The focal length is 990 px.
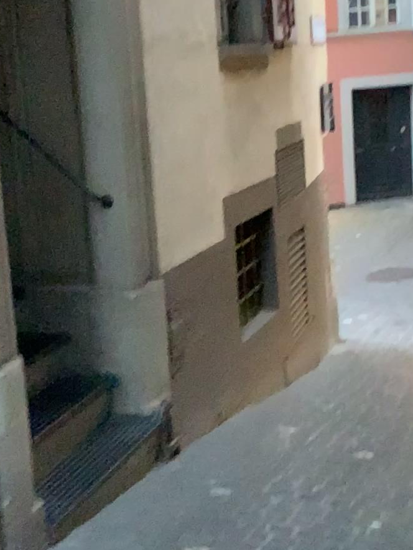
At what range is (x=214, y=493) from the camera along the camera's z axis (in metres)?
4.23

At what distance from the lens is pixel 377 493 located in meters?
4.33

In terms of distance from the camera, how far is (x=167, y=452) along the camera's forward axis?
4.75m

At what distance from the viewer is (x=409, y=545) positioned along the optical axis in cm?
375

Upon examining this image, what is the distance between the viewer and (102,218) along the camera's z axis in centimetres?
443

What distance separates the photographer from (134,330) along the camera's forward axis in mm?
4462

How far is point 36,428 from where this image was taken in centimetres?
414

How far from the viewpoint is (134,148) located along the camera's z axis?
4.42 m
